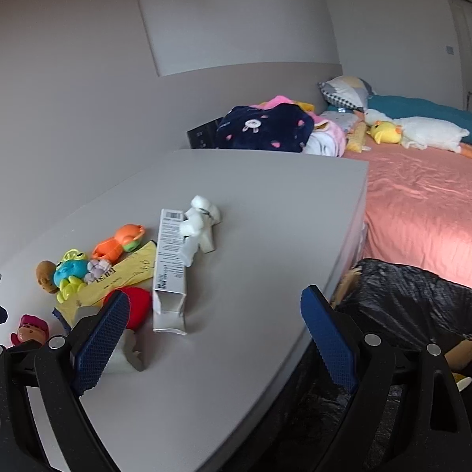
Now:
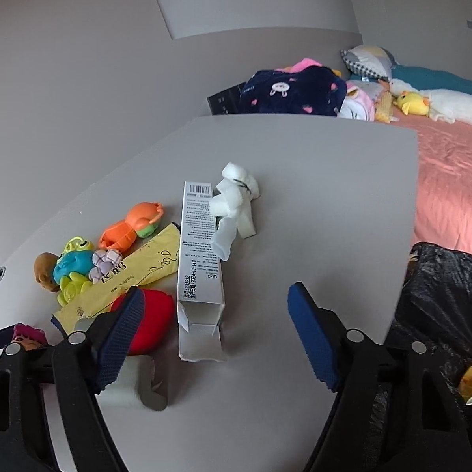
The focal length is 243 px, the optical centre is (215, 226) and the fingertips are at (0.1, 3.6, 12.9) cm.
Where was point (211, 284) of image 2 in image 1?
[177, 281]
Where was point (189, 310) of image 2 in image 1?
[161, 299]
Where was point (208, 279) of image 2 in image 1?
[175, 277]
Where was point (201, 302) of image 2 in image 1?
[169, 291]
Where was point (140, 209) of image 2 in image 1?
[126, 229]
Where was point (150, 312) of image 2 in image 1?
[134, 303]
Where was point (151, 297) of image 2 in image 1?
[134, 291]
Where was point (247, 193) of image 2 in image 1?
[208, 219]
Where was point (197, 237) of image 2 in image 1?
[169, 250]
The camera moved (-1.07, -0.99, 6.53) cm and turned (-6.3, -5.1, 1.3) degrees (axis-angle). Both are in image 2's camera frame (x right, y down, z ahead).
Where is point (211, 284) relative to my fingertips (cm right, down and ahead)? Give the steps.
Same point in image 1: (177, 281)
Lens distortion: small
With the camera's turn undone = (177, 281) rotated by (6.3, 5.1, -1.3) degrees = (200, 254)
Shift in y = 254 − 284 = -30 px
Pixels from centre = 254 − 226 = 28 px
Depth = (focal length × move down − pixels from centre × move ahead) / shift = (243 × (-0.99) − 28 × 6.53) / (-30) = (-240.57 − 182.84) / (-30) = -423.41 / (-30) = 14.1 cm
Right of the camera = (x − centre x) × depth / focal length = (211 − 215) × 14.1 / 243 = -0.2 cm
Down from the camera = (y − centre y) × depth / focal length = (284 − 226) × 14.1 / 243 = 3.4 cm
From the fingertips = (right, down, depth) − fingertips = (-0.2, 3.4, 14.1) − (0.1, 3.6, 12.9) = (-0.3, -0.2, 1.2) cm
Between the fingers? maybe
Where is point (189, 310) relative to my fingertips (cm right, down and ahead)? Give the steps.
Same point in image 1: (161, 299)
Lens distortion: small
With the camera's turn undone = (161, 299) rotated by (6.3, 5.1, -1.3) degrees = (186, 271)
Shift in y = 271 − 310 = -39 px
Pixels from centre = 271 − 226 = 45 px
Depth = (focal length × move down − pixels from centre × move ahead) / shift = (243 × (-0.99) − 45 × 6.53) / (-39) = (-240.57 − 293.85) / (-39) = -534.42 / (-39) = 13.7 cm
Right of the camera ≈ -1.5 cm
Down from the camera ≈ 5.0 cm
From the fingertips = (right, down, depth) − fingertips = (-1.5, 5.0, 13.7) − (0.1, 3.6, 12.9) = (-1.6, 1.4, 0.8) cm
Between the fingers? maybe
